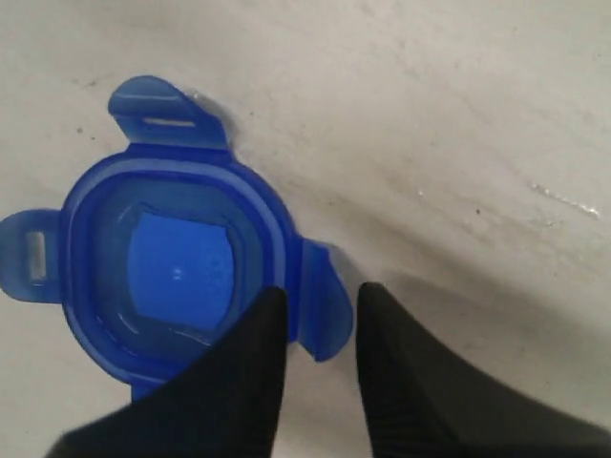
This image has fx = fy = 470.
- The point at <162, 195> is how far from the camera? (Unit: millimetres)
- 141 mm.
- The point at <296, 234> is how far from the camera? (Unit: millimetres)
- 139 mm.
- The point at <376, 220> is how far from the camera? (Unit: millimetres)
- 137 mm.
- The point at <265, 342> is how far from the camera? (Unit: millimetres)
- 88 mm.
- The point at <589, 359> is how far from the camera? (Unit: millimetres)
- 130 mm.
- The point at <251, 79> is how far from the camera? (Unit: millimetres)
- 138 mm.
